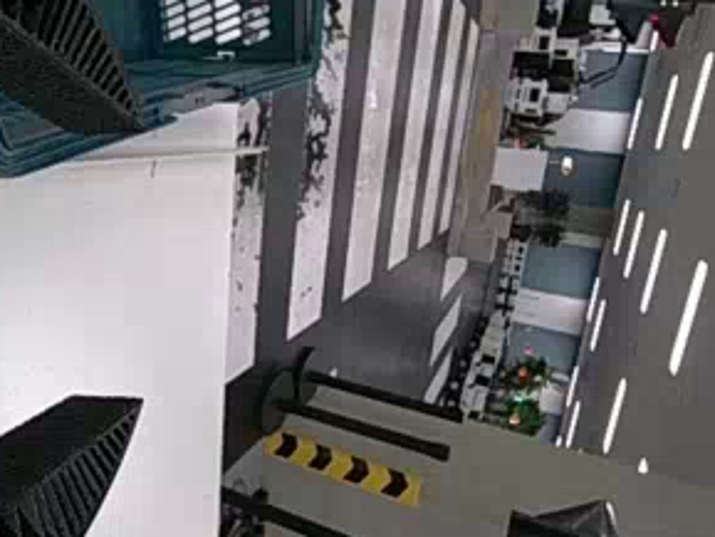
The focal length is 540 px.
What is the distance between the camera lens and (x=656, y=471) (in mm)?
5688

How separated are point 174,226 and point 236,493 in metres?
1.539

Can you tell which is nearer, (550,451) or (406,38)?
(550,451)

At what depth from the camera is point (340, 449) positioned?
8.730 feet

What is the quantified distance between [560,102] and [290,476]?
27.017 ft

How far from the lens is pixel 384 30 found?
3.133 metres

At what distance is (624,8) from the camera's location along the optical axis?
5456 millimetres

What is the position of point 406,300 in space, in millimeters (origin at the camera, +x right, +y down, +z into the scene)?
(455, 300, 5070)

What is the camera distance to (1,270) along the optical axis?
37.1 cm

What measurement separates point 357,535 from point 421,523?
0.342m

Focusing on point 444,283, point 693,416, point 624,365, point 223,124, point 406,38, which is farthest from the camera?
point 624,365

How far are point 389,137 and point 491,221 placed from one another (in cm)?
473.6

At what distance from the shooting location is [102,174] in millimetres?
439

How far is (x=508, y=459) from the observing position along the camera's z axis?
2.794m

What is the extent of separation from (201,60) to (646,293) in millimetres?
8621

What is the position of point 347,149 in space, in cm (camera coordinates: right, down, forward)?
(-5.9, -65.5, 295.1)

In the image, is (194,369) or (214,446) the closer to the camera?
(194,369)

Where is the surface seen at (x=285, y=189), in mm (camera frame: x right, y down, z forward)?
(-320, -351, 2359)

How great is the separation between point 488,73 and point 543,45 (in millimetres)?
2244

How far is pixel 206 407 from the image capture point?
26.13 inches

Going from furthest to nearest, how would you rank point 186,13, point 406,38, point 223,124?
point 406,38, point 223,124, point 186,13

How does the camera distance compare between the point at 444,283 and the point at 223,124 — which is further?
the point at 444,283

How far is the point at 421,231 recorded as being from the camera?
5.076 m
